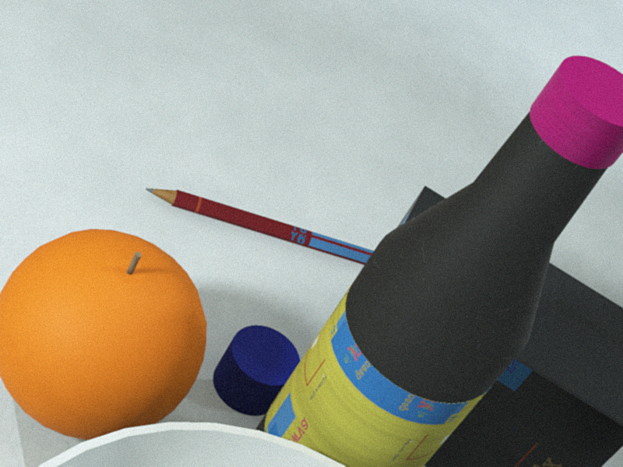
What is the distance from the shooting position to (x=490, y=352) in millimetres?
397

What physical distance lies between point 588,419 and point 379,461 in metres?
0.108

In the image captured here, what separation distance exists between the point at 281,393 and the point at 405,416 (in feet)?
0.216

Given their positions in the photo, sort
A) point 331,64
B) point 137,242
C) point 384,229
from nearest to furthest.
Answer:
point 137,242 → point 384,229 → point 331,64

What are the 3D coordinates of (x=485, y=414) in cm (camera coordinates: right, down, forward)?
(7.3, 7.6, 51.6)

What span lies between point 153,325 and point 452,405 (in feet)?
0.364

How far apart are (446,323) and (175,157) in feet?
0.855

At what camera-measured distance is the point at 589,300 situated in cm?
53.7

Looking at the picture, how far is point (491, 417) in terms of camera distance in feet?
1.691

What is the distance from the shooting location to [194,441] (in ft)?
1.380

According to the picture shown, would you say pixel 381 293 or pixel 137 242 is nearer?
pixel 381 293

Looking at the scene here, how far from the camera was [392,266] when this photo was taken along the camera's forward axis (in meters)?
0.401

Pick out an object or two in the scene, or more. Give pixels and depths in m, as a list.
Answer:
- bottle (452, 288): 0.387 m
- pencil (263, 225): 0.599 m

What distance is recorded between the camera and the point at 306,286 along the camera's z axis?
59.3 cm

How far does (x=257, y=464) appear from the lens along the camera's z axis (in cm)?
43.2

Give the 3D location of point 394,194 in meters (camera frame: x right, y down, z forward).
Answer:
(0.045, -0.021, 0.668)

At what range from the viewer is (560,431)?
19.92 inches

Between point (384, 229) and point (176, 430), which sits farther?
point (384, 229)
